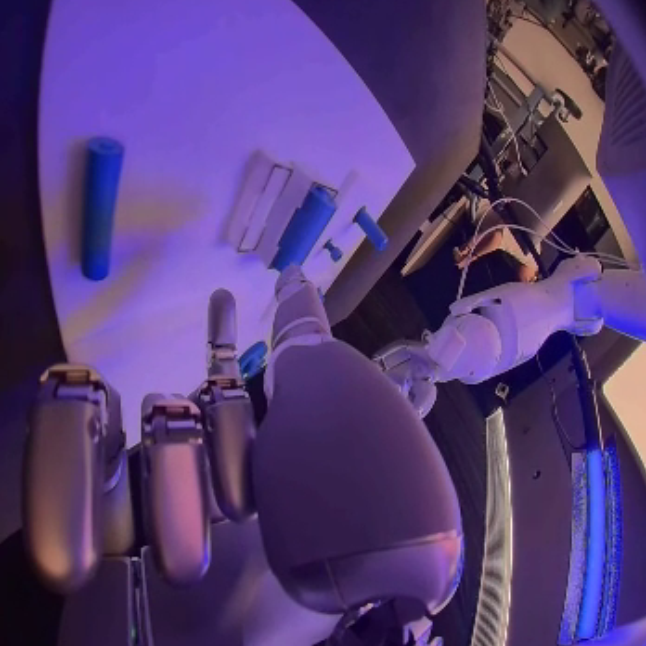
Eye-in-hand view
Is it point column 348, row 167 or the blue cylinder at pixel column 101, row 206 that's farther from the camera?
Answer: point column 348, row 167
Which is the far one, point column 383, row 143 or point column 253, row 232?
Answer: point column 383, row 143
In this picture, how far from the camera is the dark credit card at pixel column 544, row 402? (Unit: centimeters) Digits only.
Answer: No dark credit card in this image.
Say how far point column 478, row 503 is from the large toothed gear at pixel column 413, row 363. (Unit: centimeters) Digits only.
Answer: Not in frame.
